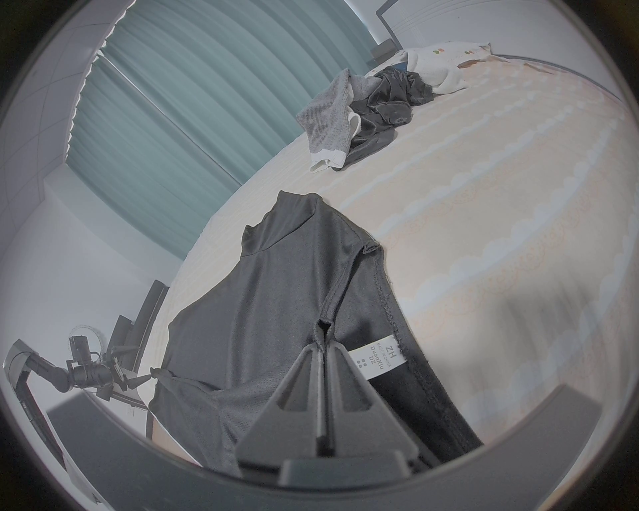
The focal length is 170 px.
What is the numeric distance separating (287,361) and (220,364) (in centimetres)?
12.2

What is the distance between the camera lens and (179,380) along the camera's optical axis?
0.686ft

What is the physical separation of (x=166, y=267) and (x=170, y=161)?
4.665 ft

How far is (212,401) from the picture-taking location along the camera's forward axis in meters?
0.146

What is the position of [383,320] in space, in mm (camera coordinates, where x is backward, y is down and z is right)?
(-112, 45, 45)

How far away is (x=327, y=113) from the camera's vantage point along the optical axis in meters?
0.302

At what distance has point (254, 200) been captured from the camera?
1.918ft

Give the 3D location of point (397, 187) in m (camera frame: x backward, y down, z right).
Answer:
(-0.177, -0.076, 0.090)

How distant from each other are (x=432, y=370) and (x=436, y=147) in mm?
242

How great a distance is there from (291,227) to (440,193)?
19.6 centimetres

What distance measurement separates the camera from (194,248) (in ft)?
3.452

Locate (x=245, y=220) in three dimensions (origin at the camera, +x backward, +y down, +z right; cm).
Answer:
(-49.8, -10.7, -22.4)

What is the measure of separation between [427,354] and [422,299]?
0.036 meters

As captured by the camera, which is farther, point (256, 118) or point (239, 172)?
point (239, 172)

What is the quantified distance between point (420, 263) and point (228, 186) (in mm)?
1871

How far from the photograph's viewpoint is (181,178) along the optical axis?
139.7 centimetres

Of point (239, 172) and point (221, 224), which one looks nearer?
point (221, 224)

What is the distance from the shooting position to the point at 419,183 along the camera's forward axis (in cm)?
16.0

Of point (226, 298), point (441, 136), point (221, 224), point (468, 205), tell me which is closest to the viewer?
point (468, 205)

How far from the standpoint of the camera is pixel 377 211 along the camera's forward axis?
6.93 inches

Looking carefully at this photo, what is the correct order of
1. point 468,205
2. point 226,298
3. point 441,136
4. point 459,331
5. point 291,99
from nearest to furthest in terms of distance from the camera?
1. point 459,331
2. point 468,205
3. point 441,136
4. point 226,298
5. point 291,99

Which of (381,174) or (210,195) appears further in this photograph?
(210,195)

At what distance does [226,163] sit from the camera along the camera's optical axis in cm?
138.5
